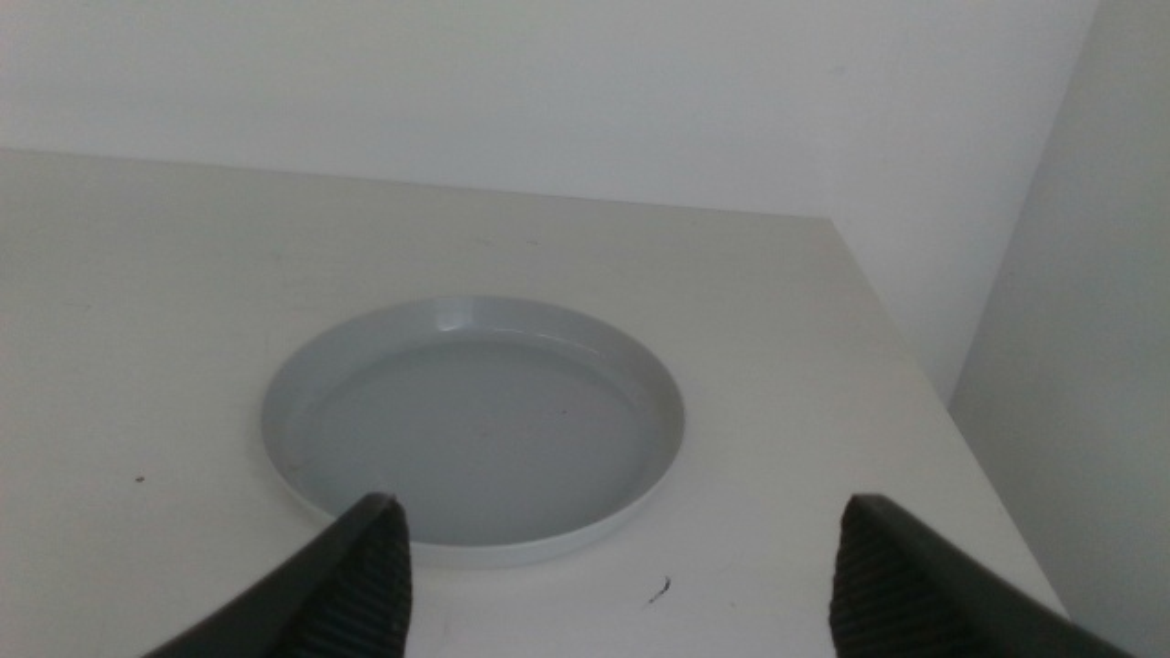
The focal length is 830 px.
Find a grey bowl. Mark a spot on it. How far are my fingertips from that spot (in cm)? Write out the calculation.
Where the fingertips would meet: pixel (631, 547), depth ~ 11.9 cm
Grey bowl: pixel (474, 421), depth ~ 39.4 cm
Ahead = object depth - fingertip depth = 39.4 - 11.9 = 27.5 cm
Right of the fingertips ~ -5.9 cm
Down from the fingertips ~ 1.3 cm
Distance = sqrt(ahead**2 + right**2 + down**2) = sqrt(27.5**2 + (-5.9)**2 + 1.3**2) = 28.2 cm
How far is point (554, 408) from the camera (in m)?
0.41
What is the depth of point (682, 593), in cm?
31.6
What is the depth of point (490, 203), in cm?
62.3
